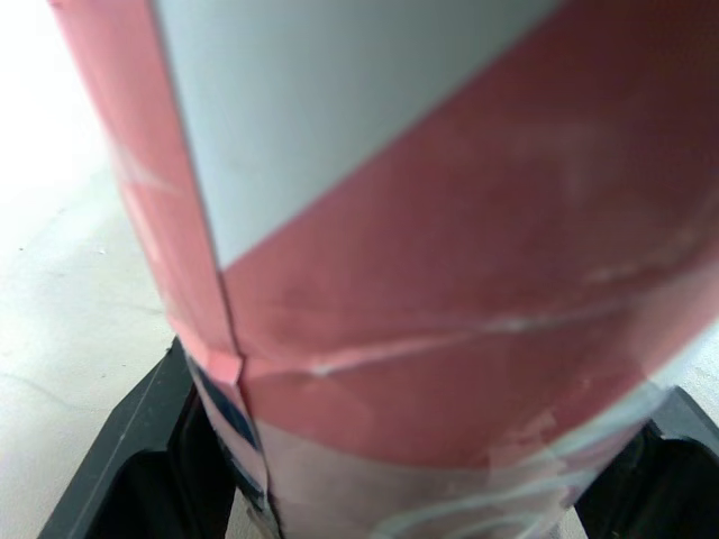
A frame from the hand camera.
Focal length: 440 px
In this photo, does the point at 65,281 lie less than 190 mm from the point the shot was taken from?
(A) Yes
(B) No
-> (A) Yes
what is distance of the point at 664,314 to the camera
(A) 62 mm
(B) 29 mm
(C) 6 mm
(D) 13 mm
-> (A) 62 mm
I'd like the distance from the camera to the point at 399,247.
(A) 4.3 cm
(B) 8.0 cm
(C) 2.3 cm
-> (A) 4.3 cm
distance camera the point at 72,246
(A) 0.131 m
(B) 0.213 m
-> (A) 0.131 m
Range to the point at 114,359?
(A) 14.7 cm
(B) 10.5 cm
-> (B) 10.5 cm
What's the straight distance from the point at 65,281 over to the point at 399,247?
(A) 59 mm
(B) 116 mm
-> (B) 116 mm
